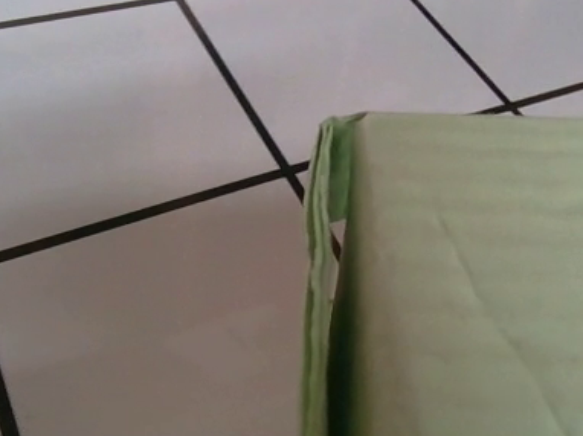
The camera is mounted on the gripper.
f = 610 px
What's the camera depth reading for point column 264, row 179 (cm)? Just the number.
20.0
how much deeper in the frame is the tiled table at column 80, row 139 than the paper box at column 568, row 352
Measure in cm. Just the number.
15.6
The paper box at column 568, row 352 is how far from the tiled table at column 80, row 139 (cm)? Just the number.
18.4
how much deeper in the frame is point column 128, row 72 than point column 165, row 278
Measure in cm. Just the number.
5.0
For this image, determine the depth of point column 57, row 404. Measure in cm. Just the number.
14.8
